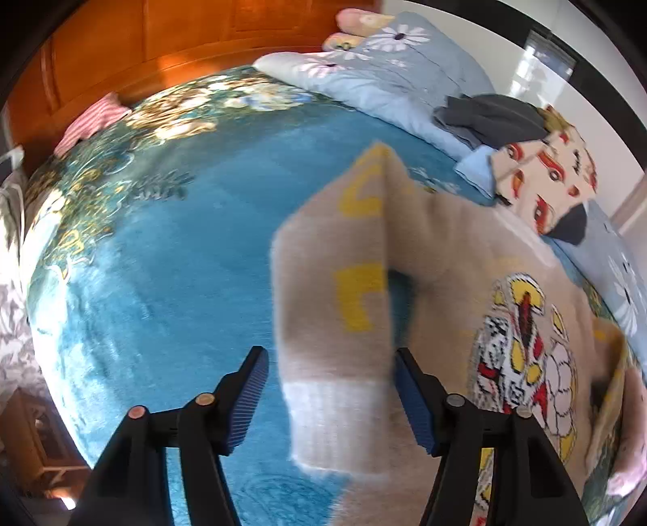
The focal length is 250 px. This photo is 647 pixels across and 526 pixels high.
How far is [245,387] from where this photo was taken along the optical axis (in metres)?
0.08

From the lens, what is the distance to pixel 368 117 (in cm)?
40.7

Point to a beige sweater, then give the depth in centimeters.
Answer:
(453, 283), 19.1 centimeters

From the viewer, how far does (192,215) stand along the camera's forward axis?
0.21 meters

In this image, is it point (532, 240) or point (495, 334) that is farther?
point (532, 240)

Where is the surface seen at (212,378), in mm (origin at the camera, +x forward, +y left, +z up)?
(145, 76, -62)

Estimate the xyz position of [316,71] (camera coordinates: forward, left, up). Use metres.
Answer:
(0.398, 0.022, 0.468)

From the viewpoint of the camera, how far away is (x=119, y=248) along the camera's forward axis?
0.579 ft

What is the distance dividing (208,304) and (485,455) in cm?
23.8

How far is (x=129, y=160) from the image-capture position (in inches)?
9.79

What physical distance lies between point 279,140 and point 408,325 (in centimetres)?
29.9

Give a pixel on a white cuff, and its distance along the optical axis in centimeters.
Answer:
[336, 421], 10.6 centimeters

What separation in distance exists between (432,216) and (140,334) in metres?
0.28

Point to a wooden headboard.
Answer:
(121,53)

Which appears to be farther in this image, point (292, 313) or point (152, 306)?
point (152, 306)

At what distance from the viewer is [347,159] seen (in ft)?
1.00

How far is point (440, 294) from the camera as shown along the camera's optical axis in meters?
0.18

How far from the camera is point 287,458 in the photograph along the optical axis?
0.418ft

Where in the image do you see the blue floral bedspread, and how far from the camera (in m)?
(170, 263), 0.181 m

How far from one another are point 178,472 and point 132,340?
0.333 ft

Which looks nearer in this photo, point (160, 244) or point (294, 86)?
point (160, 244)
